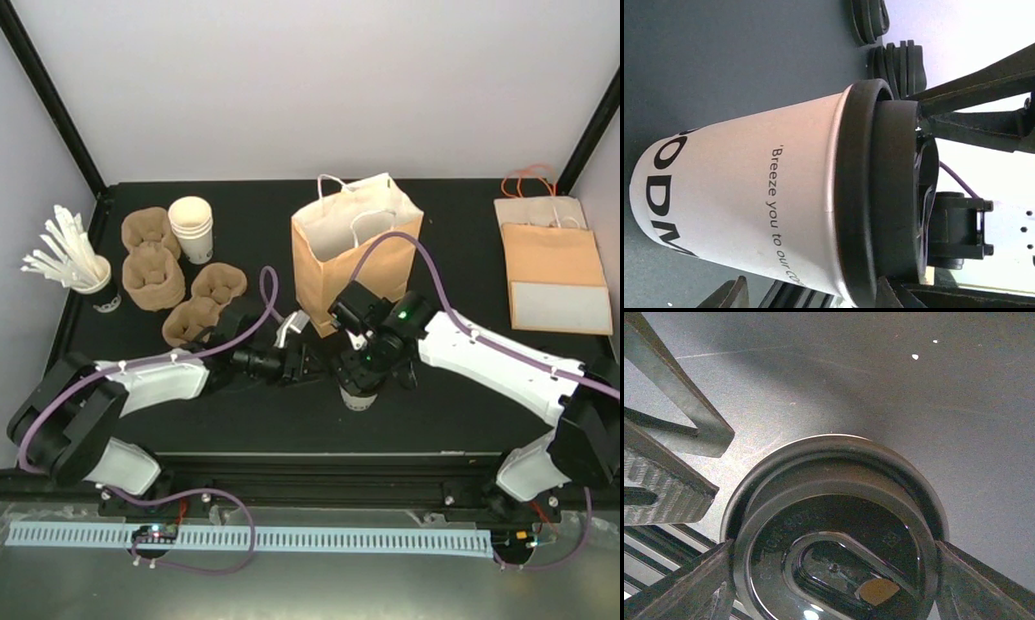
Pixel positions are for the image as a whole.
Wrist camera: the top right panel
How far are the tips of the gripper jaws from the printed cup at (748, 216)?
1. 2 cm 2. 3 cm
2. 3 cm

